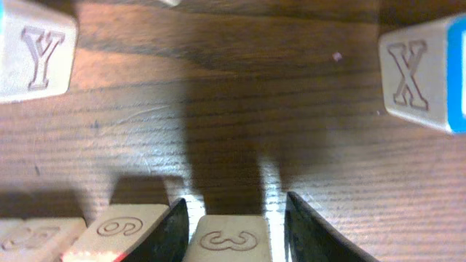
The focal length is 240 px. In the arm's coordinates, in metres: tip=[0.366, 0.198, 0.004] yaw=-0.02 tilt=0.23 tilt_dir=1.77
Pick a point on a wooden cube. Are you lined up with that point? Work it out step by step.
Wooden cube: pixel (421, 49)
Going straight down, the gripper lands at: (230, 216)
Gap right in the picture: about 0.056 m
Gap up in the picture: about 0.062 m
Picture right, in the arm's axes = (cos(yaw), sin(yaw)) = (cos(-0.02), sin(-0.02)) = (1.000, -0.020)
Picture up, in the arm's axes = (-sin(yaw), cos(yaw)) = (0.020, 1.000)
Move = gap right * picture right + gap up * picture up = 0.056 * (1.000, -0.020) + 0.062 * (0.020, 1.000) = (0.057, 0.061) m
New position = tip + move = (0.366, 0.198) + (0.057, 0.061) = (0.423, 0.259) m
Distance to move = sqrt(0.057^2 + 0.061^2) = 0.083 m
Lined up (within 0.02 m)? 0.083 >= 0.02, so no
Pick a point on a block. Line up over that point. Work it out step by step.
Block: pixel (230, 239)
Going straight down, the gripper lands at: (230, 216)
Gap right in the picture: about 0.001 m
Gap up in the picture: about -0.003 m
Picture right, in the arm's axes = (cos(yaw), sin(yaw)) = (cos(-0.02), sin(-0.02)) = (1.000, -0.020)
Picture up, in the arm's axes = (-sin(yaw), cos(yaw)) = (0.020, 1.000)
Move = gap right * picture right + gap up * picture up = 0.001 * (1.000, -0.020) + (-0.003) * (0.020, 1.000) = (0.001, -0.003) m
New position = tip + move = (0.366, 0.198) + (0.001, -0.003) = (0.367, 0.195) m
Distance to move = sqrt(0.001^2 + (-0.003)^2) = 0.003 m
Lined up before the move (within 0.02 m)? 0.003 < 0.02, so yes
